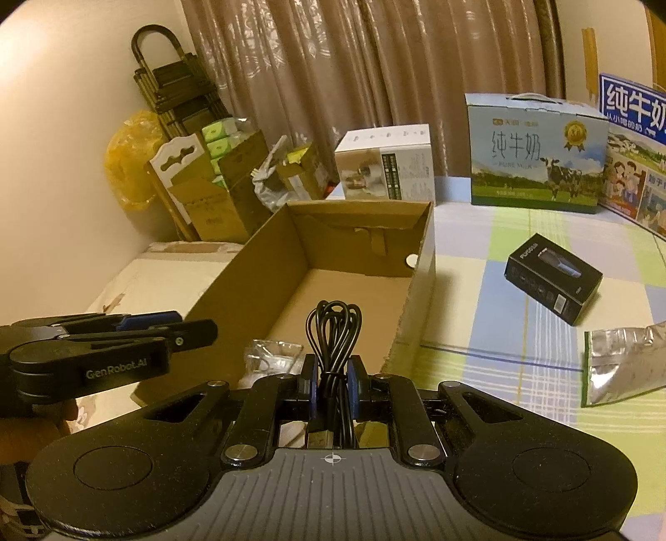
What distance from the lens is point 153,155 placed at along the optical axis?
1163 mm

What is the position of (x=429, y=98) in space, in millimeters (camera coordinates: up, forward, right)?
(888, 1207, 461)

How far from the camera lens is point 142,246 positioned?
4.783 ft

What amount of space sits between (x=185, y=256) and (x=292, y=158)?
63.1cm

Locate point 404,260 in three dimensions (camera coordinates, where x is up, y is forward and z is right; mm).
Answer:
(40, 434, 105)

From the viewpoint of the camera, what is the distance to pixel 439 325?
38.3 cm

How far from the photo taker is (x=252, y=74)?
1.416 metres

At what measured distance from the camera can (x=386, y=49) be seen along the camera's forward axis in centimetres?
107.1

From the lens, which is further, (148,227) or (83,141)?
(148,227)

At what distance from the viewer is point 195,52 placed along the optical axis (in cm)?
141.0

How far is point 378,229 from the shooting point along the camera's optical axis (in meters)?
0.407

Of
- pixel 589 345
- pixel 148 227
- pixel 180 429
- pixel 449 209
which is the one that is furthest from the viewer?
pixel 148 227

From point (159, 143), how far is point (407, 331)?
4.792 ft

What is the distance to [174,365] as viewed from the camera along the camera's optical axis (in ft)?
0.942

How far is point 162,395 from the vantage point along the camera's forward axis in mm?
269

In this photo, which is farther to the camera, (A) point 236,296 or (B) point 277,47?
(B) point 277,47

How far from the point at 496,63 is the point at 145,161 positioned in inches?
63.46

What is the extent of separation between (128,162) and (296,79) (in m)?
0.940

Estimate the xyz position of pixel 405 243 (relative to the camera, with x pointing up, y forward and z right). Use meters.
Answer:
(0.060, 0.409, 0.100)

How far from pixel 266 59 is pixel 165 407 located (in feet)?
5.915

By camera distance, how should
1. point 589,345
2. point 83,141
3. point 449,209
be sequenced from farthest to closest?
point 83,141
point 449,209
point 589,345

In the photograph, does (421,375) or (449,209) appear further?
(449,209)

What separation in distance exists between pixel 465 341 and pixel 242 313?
281 mm
